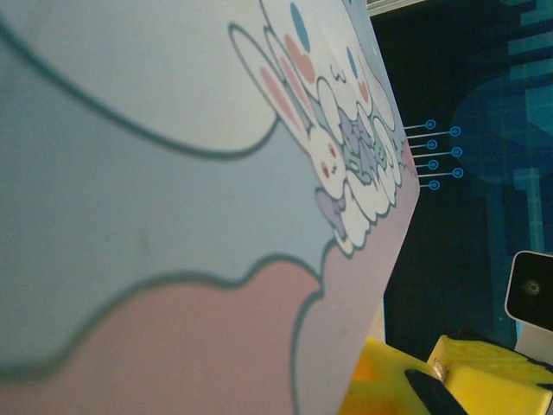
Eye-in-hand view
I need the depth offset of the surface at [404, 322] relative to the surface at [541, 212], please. 8.8 cm
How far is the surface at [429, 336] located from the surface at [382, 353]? 62.6 cm
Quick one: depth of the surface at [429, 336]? 60.2 cm
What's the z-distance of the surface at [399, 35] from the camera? 64.4 cm
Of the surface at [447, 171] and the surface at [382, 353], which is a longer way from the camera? the surface at [447, 171]
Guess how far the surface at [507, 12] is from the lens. 56.2 cm
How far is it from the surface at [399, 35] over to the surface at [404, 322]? 54.6 cm
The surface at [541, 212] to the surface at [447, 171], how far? 15.4 cm
